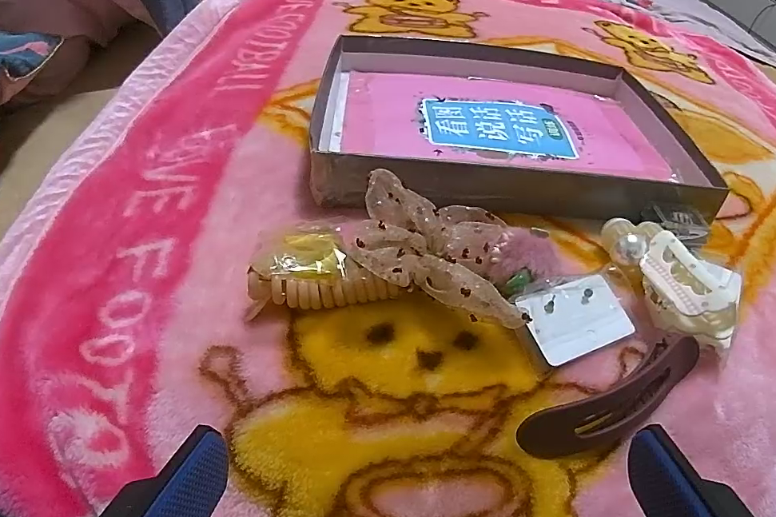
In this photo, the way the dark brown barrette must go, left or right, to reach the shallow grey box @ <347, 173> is left.
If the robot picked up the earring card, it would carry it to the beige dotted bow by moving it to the left in the frame.
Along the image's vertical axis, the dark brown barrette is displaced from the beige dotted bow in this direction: down.
